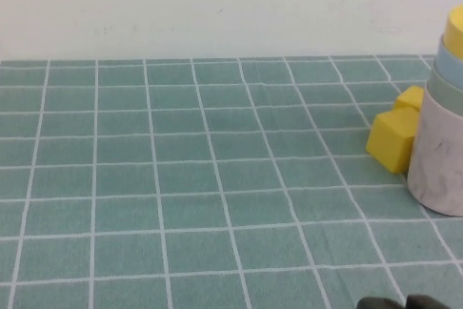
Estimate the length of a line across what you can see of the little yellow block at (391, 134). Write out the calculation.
True span ≈ 4.9 cm
Edges: (385, 167), (397, 108)
Span in the image = √((397 − 385)² + (167 − 108)²) = 60 px
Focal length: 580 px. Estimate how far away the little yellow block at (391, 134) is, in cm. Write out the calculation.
Depth = focal length × true span / span in the image = 580 × 4.9 / 60 = 47.4 cm
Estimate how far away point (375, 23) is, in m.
0.631
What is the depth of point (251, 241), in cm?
40.7
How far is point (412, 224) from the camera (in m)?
0.428
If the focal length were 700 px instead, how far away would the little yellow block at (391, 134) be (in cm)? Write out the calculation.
Depth = focal length × true span / span in the image = 700 × 4.9 / 60 = 57.2 cm
